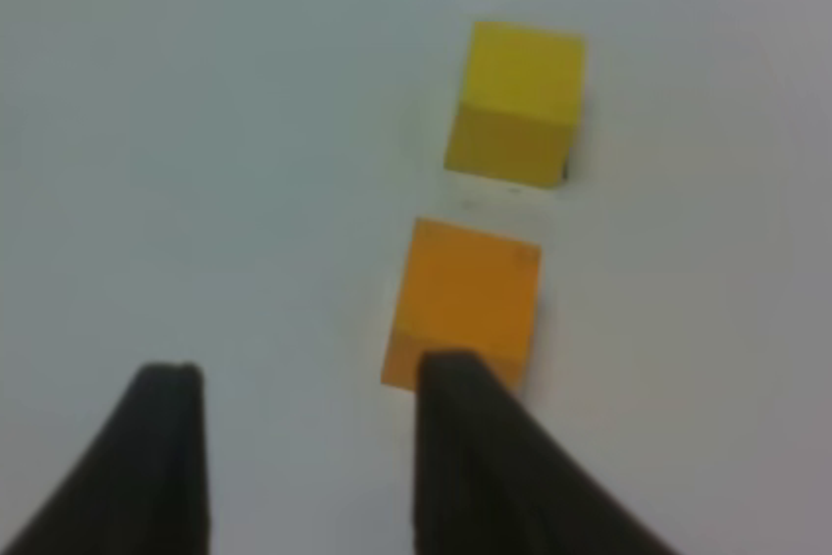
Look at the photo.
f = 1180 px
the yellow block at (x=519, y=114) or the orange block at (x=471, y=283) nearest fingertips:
orange block
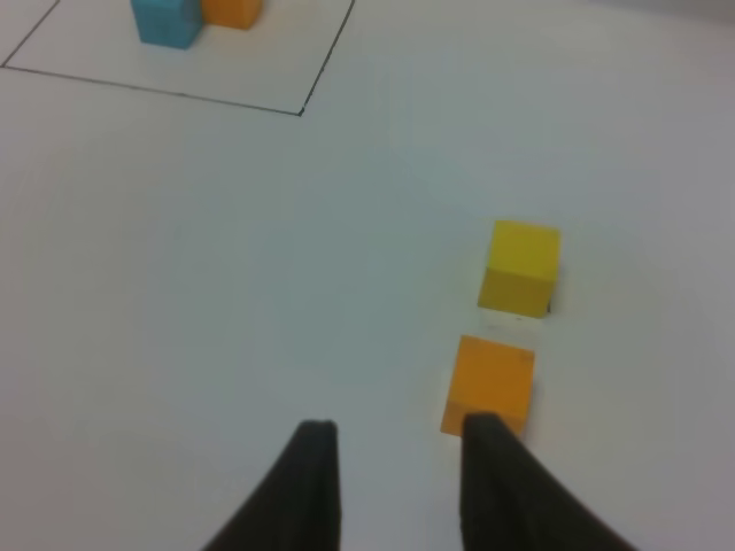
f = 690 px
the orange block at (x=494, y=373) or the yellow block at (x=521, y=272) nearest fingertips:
orange block
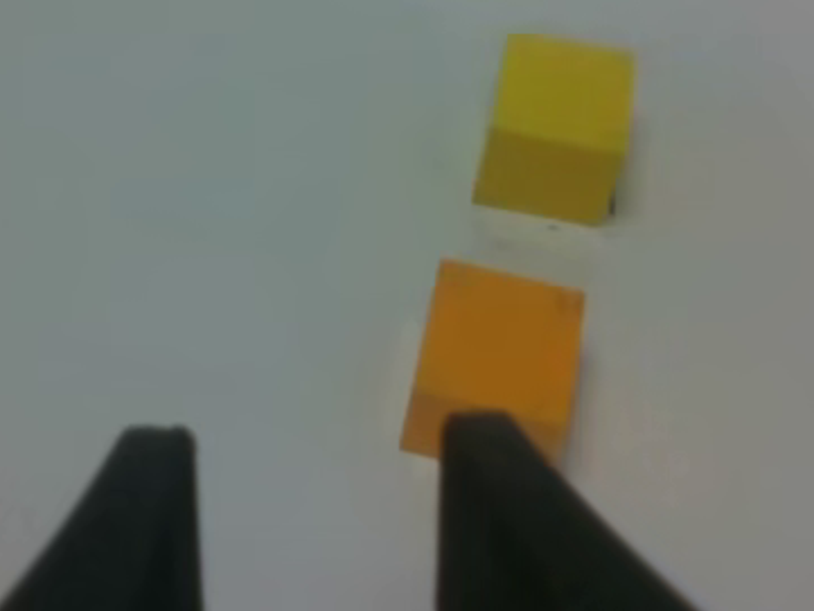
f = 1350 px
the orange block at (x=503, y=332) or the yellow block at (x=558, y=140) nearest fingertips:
orange block
